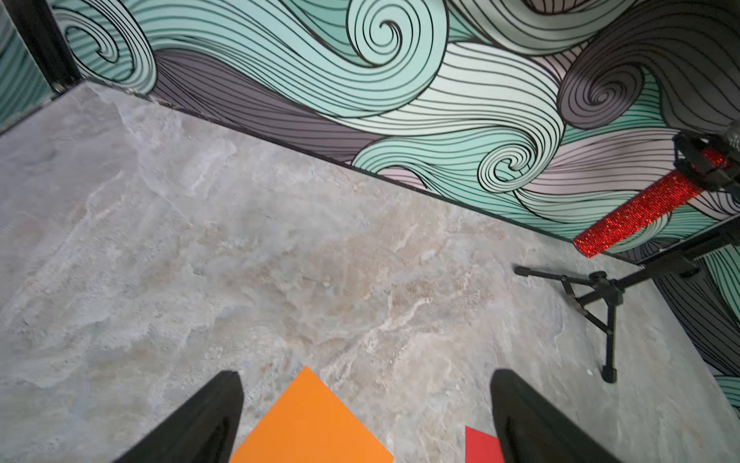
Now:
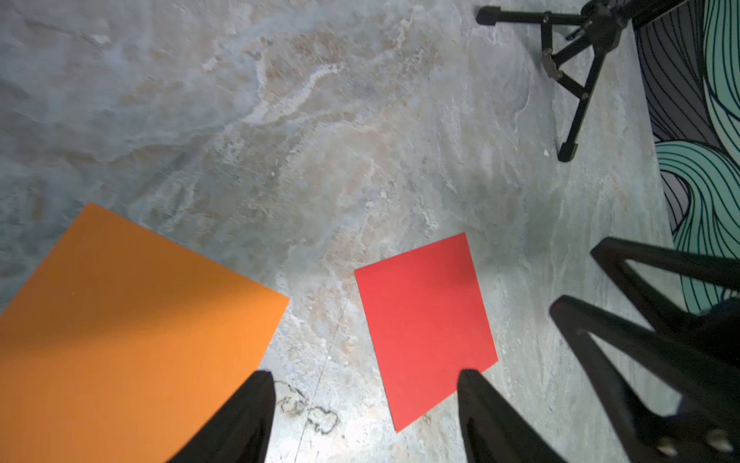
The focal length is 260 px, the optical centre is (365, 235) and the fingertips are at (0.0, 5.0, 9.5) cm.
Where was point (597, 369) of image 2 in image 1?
out of view
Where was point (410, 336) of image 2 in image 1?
out of view
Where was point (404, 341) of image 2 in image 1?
out of view
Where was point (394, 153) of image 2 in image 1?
[464, 357]
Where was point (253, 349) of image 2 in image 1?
out of view
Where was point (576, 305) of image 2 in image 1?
out of view
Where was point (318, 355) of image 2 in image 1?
out of view
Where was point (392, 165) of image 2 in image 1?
[463, 366]
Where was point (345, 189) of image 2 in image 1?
[432, 379]
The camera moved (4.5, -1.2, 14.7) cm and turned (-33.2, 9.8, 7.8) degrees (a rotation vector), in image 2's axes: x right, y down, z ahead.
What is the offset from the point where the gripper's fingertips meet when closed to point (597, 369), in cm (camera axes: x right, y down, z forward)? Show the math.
In image 1: out of view, so can't triangulate
Estimated depth ≈ 14.0 cm
Right of the camera ≈ 12.6 cm
Down from the camera ≈ 6.8 cm
Offset = (right, down, depth) - fingertips = (12.6, 6.8, 14.0) - (0.0, 5.0, 9.5) = (12.6, 1.8, 4.5) cm
Would closing now pinch that exact spot? no
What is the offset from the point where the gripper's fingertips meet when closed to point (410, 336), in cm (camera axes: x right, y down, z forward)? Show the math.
In image 1: out of view, so can't triangulate
Estimated depth ≈ 21.0 cm
Right of the camera ≈ 3.6 cm
Down from the camera ≈ 7.6 cm
Offset = (right, down, depth) - fingertips = (3.6, 7.6, 21.0) - (0.0, 5.0, 9.5) = (3.6, 2.6, 11.5) cm
Would closing now pinch that exact spot? no
